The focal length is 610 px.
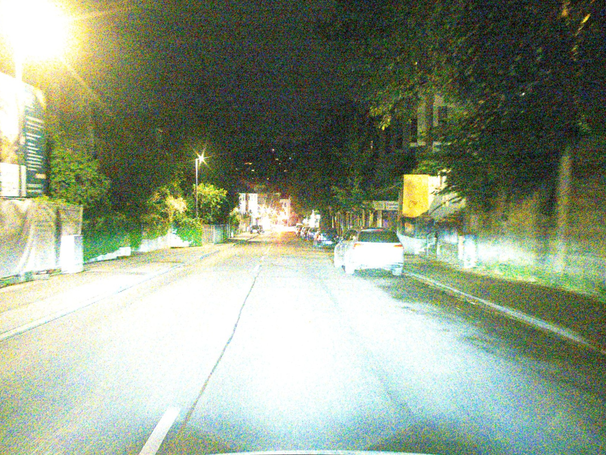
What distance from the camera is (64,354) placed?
743 centimetres

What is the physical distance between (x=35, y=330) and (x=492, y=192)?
13.3 meters

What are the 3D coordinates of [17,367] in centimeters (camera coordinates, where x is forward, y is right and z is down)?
(677, -317, 148)

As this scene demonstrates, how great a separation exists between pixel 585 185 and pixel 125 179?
2808 centimetres

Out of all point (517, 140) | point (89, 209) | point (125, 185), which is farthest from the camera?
point (125, 185)

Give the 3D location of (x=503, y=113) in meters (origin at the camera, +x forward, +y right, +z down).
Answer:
(15.23, 4.98, -2.69)

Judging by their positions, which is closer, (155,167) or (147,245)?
(147,245)

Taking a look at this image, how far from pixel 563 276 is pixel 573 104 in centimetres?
364

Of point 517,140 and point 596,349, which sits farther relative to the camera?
point 517,140

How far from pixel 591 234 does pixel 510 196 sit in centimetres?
455

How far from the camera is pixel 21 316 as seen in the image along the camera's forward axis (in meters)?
10.2

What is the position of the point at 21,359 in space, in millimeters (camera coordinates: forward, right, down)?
(7231, -3345, 1486)

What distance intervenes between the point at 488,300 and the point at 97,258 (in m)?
16.5

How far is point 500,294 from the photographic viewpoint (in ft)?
43.1

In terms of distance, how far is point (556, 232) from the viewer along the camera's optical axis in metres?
14.2

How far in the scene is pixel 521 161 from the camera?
1523cm

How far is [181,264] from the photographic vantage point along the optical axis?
2344cm

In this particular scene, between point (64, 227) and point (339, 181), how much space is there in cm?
3351

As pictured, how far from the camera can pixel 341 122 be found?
174ft

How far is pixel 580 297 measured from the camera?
39.3 feet

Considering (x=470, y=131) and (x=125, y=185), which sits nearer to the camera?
(x=470, y=131)

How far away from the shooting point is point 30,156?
1679cm

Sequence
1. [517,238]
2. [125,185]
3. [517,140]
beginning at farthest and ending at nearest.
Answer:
[125,185] → [517,238] → [517,140]
